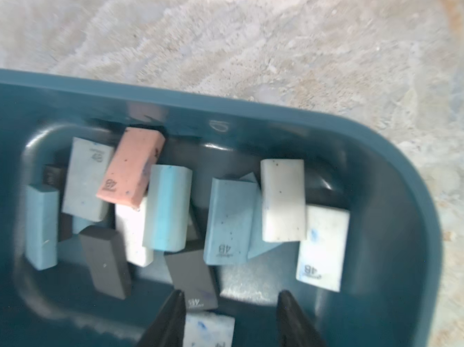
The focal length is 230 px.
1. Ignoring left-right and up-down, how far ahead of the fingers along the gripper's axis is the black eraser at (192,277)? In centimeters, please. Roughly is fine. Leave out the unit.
4
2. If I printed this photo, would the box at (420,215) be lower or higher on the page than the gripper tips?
higher
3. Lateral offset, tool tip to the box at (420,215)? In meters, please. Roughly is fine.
0.07 right
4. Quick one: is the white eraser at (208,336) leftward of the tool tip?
yes
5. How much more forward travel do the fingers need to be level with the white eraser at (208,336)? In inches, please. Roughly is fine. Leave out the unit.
1
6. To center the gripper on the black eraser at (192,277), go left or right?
left
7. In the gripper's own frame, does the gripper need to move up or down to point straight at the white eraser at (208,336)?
down
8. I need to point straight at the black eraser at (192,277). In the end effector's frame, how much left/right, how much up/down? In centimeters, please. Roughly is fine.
2 left, then 3 down
